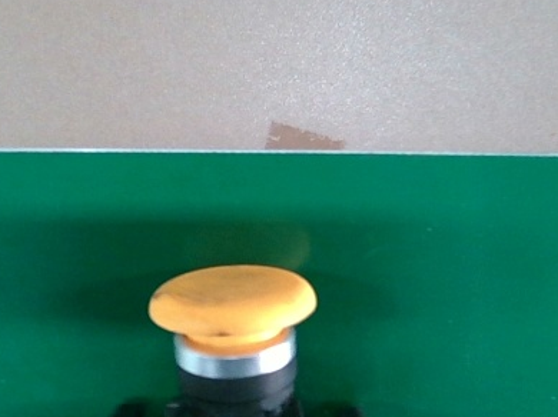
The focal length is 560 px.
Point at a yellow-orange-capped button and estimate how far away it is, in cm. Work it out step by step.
Pixel: (229, 310)
Opposite edges: (149, 311), (312, 311)
Size in pixels = 312 - 149 = 163 px
Real size ≈ 3.8 cm
Depth = focal length · real size / size in pixels = 560 · 3.8 / 163 = 13.1 cm
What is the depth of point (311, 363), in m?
0.15
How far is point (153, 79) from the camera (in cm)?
21.3
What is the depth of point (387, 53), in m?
0.21
